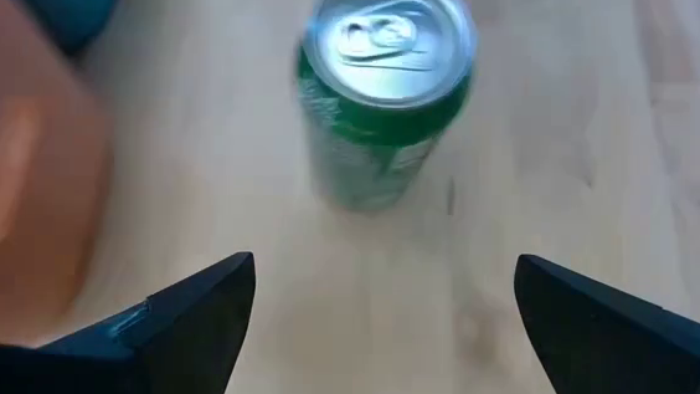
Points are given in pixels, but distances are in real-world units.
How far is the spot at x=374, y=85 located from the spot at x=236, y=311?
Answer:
Roughly 8.2 centimeters.
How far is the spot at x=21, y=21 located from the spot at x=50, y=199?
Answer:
Roughly 7.4 centimeters.
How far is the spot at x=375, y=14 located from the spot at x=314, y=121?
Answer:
Roughly 4.2 centimeters.
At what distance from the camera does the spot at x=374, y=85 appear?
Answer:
Roughly 13.2 centimeters.
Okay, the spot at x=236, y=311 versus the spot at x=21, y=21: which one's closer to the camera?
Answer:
The spot at x=236, y=311.
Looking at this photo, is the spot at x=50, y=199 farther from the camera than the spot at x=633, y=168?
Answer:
No.
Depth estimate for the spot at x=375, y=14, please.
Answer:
Roughly 13.8 centimeters.
